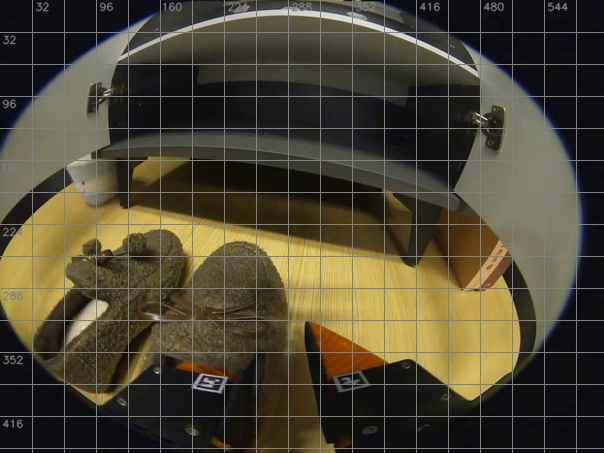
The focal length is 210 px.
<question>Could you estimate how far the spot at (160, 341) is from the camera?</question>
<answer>7.2 cm.</answer>
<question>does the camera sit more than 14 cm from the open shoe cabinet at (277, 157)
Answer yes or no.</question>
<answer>Yes.</answer>
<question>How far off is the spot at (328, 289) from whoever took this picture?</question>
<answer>20.7 cm.</answer>
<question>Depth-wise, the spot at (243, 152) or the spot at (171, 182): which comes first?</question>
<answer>The spot at (243, 152).</answer>
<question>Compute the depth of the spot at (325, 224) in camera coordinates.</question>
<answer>30.1 cm.</answer>
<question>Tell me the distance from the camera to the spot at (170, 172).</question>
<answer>35.9 cm.</answer>
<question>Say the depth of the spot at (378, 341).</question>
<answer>16.1 cm.</answer>
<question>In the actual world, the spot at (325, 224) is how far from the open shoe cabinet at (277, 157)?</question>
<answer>14.5 cm.</answer>
